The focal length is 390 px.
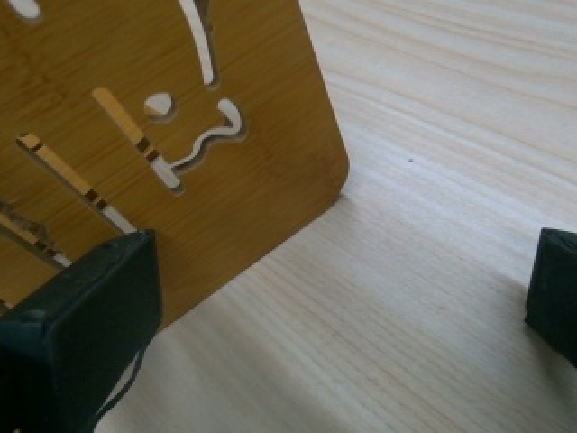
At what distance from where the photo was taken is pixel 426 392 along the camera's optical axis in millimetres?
91

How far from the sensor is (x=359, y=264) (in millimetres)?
110

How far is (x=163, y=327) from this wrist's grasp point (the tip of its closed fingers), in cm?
5.6

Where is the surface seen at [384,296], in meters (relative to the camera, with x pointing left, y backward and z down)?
(-0.026, -0.104, 0.022)

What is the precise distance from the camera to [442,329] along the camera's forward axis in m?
0.097

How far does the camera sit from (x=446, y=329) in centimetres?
9.6

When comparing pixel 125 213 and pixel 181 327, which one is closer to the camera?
pixel 125 213

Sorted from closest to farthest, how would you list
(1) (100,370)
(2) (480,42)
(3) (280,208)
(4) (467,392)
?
(1) (100,370) → (4) (467,392) → (3) (280,208) → (2) (480,42)

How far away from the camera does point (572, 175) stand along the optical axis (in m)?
0.108

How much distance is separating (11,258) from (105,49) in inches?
1.62

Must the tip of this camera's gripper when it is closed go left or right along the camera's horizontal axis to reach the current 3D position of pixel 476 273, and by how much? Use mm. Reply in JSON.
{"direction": "right", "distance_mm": 36}

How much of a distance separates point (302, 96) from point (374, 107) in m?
0.063

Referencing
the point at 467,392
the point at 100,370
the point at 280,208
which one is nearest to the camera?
the point at 100,370

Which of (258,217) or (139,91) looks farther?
(258,217)

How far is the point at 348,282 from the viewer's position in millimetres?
109

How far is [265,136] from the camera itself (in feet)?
0.279

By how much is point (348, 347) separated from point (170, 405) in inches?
1.94

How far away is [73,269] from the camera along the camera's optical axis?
6.7 cm

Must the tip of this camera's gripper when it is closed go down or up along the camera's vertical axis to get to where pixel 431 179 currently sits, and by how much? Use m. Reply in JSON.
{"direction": "up", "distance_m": 0.020}

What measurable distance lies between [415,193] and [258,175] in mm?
52

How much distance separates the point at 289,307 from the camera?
0.109 meters

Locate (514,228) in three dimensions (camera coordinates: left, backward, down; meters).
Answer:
(-0.062, -0.105, 0.003)

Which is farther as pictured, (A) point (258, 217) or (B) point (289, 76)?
(A) point (258, 217)

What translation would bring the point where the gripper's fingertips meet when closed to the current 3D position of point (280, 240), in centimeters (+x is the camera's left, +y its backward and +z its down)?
(1.7, -0.7, -0.1)

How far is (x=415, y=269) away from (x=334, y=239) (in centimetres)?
2.5

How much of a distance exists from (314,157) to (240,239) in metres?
0.032

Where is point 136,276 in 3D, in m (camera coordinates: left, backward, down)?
(0.029, -0.076, 0.011)
